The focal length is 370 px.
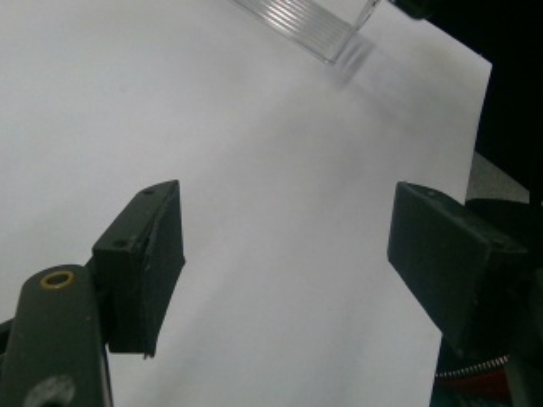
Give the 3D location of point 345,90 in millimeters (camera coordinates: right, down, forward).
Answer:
(65, -100, 330)

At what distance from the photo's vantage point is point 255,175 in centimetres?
23.6

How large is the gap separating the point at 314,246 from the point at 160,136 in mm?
116

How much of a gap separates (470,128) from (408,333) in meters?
0.253

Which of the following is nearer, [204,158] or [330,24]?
[204,158]

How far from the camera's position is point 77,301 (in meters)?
0.061

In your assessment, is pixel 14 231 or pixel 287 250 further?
pixel 287 250

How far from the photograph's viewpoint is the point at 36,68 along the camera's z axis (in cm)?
21.6

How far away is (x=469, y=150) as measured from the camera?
13.99 inches

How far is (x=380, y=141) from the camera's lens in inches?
12.18

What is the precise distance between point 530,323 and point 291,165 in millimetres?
195

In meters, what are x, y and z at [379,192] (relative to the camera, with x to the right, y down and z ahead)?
(0.078, -0.008, 0.274)

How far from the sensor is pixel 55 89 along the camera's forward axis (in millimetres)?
213

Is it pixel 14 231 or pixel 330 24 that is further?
pixel 330 24

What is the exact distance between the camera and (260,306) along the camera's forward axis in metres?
0.189

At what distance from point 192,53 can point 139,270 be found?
0.248m

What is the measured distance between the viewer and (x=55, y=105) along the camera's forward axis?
0.207m

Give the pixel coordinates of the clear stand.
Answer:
[306, 17]
